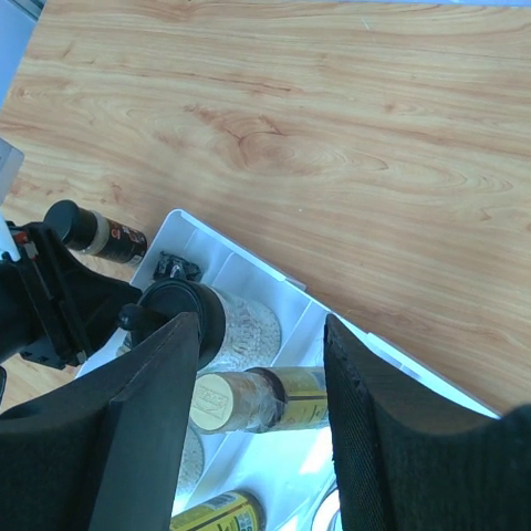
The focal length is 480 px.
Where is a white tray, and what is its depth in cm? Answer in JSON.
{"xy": [274, 465], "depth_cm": 37.0}
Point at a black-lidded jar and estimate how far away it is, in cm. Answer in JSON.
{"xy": [92, 235], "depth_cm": 40.4}
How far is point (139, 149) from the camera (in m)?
0.521
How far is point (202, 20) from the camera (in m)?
0.522
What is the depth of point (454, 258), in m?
0.348
